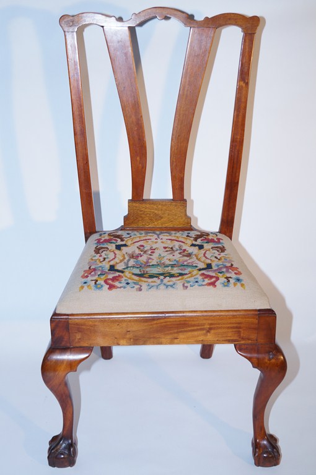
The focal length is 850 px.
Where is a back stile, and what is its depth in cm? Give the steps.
Location: (79, 133)
Endpoints: (70, 31), (88, 235)
Apparent span = sqrt((88 - 70)^2 + (235 - 31)^2) = 205 px
True span: about 51.2 cm
Distance = focal length * true span / apparent span = 850 * 51.2 / 205 = 212.3 cm
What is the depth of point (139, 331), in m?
1.893
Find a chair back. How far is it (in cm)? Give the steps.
Location: (181, 119)
Endpoints: (158, 7), (160, 228)
Apparent span = sqrt((160 - 158)^2 + (228 - 7)^2) = 221 px
True span: about 54.8 cm
Distance = focal length * true span / apparent span = 850 * 54.8 / 221 = 210.8 cm
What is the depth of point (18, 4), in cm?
220.3
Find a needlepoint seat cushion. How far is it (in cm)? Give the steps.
Location: (160, 274)
Endpoints: (71, 274), (251, 274)
Apparent span = 251 - 71 = 180 px
True span: about 41.0 cm
Distance = focal length * true span / apparent span = 850 * 41.0 / 180 = 193.6 cm
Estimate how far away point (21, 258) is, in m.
2.466
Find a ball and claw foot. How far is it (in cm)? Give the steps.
Location: (62, 452)
Endpoints: (61, 434), (62, 467)
Apparent span = sqrt((62 - 61)^2 + (467 - 434)^2) = 33 px
True span: about 7.9 cm
Distance = focal length * true span / apparent span = 850 * 7.9 / 33 = 203.5 cm
